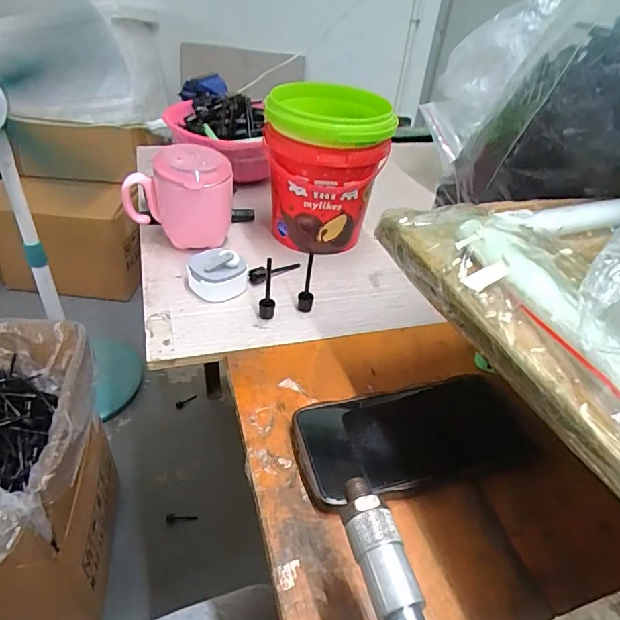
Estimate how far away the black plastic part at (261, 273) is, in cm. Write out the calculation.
Edge pixels: (248, 279), (299, 263)
Actual size across the view ~ 5.7 cm
Size in pixels = sqrt((299 - 248)**2 + (279 - 263)**2) = 53 px
Focal length ~ 470 px
Distance from the camera = focal length * actual size / size in pixels = 470 * 5.7 / 53 = 50.5 cm
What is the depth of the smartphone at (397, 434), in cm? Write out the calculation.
Edge pixels: (296, 463), (514, 411)
Actual size across the view ~ 16.0 cm
Size in pixels = sqrt((514 - 296)**2 + (463 - 411)**2) = 224 px
Distance from the camera = focal length * actual size / size in pixels = 470 * 16.0 / 224 = 33.6 cm
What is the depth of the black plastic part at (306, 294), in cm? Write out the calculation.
Edge pixels: (309, 253), (309, 311)
Actual size across the view ~ 5.5 cm
Size in pixels = 311 - 253 = 58 px
Distance from the camera = focal length * actual size / size in pixels = 470 * 5.5 / 58 = 44.6 cm
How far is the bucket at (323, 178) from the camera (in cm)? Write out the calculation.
Edge pixels: (328, 82), (328, 254)
Actual size across the view ~ 19.5 cm
Size in pixels = 254 - 82 = 172 px
Distance from the camera = focal length * actual size / size in pixels = 470 * 19.5 / 172 = 53.3 cm
